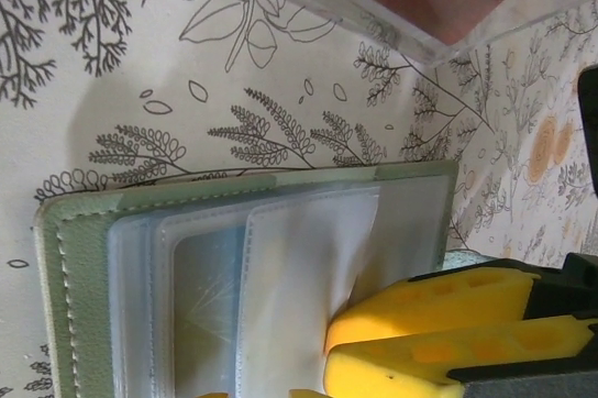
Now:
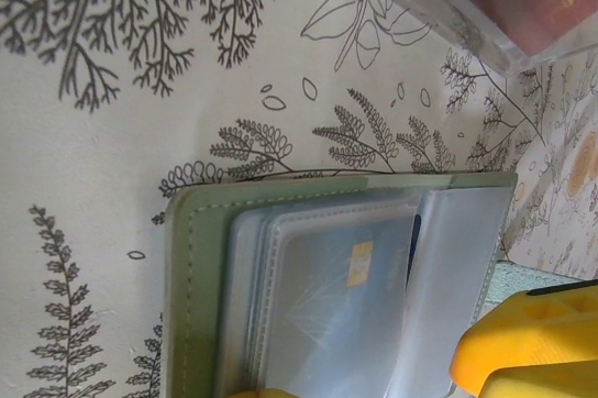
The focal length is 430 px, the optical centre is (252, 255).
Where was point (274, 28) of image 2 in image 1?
[147, 34]
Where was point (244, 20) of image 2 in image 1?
[110, 28]
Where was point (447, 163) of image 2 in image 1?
[377, 155]
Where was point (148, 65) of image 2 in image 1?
[4, 78]
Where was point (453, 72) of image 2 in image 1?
[369, 65]
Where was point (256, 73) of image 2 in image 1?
[132, 79]
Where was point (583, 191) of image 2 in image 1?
[548, 176]
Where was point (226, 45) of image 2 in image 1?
[93, 54]
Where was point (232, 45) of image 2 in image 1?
[99, 54]
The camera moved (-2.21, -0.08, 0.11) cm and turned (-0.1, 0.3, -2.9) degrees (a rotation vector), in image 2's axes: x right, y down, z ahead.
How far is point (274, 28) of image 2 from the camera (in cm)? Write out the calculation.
Match in image 1: (147, 34)
Lens distortion: small
Without the rotation = (147, 34) rotated by (0.1, -0.3, 2.9) degrees = (156, 28)
Disparity in x = 156 − 274 = -118 px
Pixels from centre = 156 − 252 = -96 px
Depth = (focal length × move right − pixels from centre × move ahead) ÷ disparity = (430 × (-2.21) − (-96) × 0.11) ÷ (-118) = (-950.3 − (-10.56)) ÷ (-118) = -939.74 ÷ (-118) = 8.0 cm
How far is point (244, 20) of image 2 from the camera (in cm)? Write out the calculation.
Match in image 1: (110, 28)
Lens distortion: small
Without the rotation = (110, 28) rotated by (0.1, -0.3, 2.9) degrees = (119, 20)
Disparity in x = 119 − 244 = -125 px
Pixels from centre = 119 − 252 = -133 px
Depth = (focal length × move right − pixels from centre × move ahead) ÷ disparity = (430 × (-2.21) − (-133) × 0.11) ÷ (-125) = (-950.3 − (-14.63)) ÷ (-125) = -935.67 ÷ (-125) = 7.5 cm
